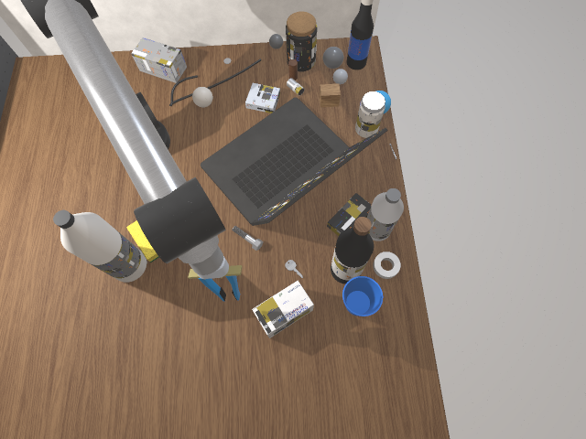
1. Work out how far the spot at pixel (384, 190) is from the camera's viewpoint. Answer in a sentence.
From where the picture was taken, the spot at pixel (384, 190) is about 1090 mm away.
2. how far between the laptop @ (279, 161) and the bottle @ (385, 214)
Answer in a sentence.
The distance of the laptop @ (279, 161) from the bottle @ (385, 214) is about 350 mm.
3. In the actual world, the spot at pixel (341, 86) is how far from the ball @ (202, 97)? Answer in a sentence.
As the crow flies, the spot at pixel (341, 86) to the ball @ (202, 97) is 402 mm.
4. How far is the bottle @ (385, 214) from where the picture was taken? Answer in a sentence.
From where the picture was taken, the bottle @ (385, 214) is about 901 mm away.
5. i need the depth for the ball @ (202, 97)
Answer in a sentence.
By my estimate, the ball @ (202, 97) is 1153 mm from the camera.
